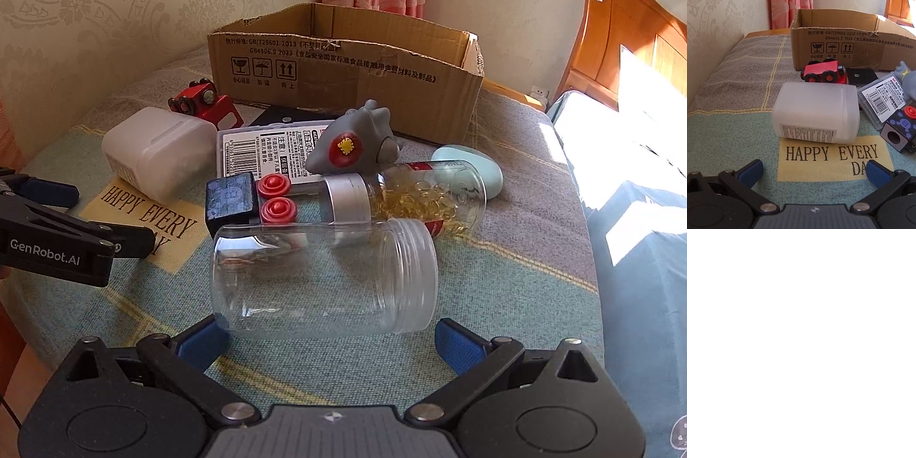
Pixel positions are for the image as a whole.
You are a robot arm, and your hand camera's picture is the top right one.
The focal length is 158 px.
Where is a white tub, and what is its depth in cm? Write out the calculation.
Location: (814, 112)
Endpoints: (772, 108), (859, 115)
Span in pixels = √((859 − 772)² + (115 − 108)²) = 87 px
True span ≈ 8.2 cm
Distance = focal length × true span ÷ span in pixels = 158 × 8.2 ÷ 87 = 14.9 cm
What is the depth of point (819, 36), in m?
0.21
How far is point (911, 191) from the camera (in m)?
0.08
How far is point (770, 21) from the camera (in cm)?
76.5
